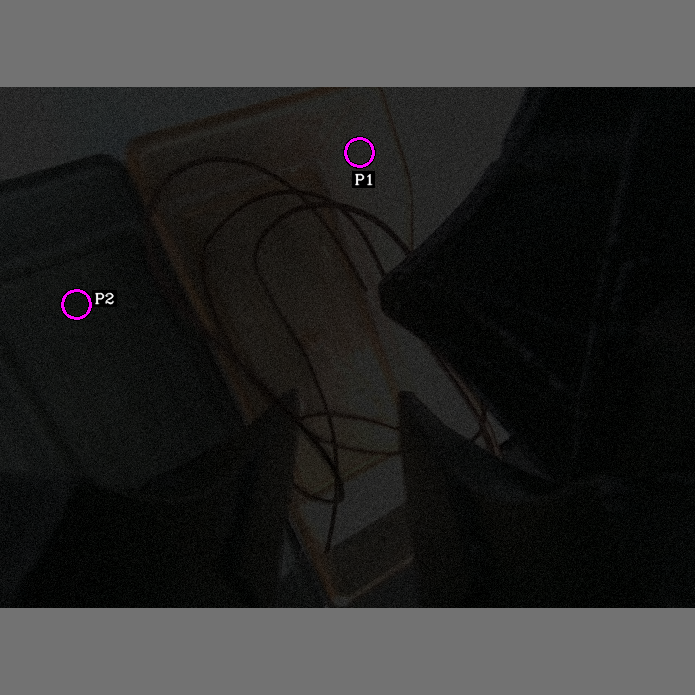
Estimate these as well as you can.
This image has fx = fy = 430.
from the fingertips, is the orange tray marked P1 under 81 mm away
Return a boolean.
false

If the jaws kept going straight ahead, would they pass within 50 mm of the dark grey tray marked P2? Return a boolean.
false

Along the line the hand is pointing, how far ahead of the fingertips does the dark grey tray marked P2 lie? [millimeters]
~39 mm

